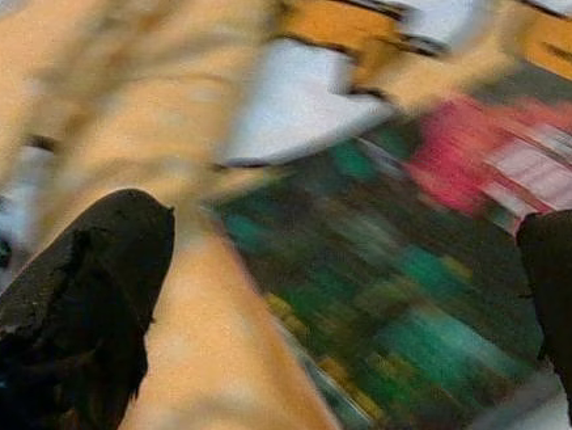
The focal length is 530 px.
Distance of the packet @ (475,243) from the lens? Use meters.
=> ~0.21 meters
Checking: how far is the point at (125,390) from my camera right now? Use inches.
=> ~3 inches
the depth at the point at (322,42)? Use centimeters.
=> ~32 centimeters
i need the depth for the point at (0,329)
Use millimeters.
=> ~63 millimeters
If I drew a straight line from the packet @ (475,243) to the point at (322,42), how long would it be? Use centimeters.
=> ~17 centimeters
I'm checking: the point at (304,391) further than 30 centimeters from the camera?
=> nope
